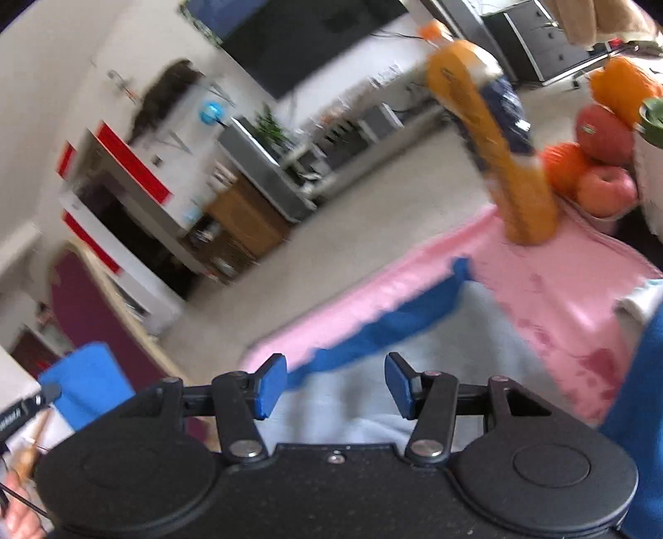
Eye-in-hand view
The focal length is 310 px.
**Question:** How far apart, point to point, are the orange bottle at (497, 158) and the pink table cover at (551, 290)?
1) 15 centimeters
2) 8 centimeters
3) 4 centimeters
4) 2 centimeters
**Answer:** 1)

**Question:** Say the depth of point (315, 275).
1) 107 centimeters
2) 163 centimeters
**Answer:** 2)

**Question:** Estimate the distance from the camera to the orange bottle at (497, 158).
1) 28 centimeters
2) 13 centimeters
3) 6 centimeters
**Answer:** 1)

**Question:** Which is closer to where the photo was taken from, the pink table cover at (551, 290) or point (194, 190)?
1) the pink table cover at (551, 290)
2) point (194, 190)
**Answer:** 1)

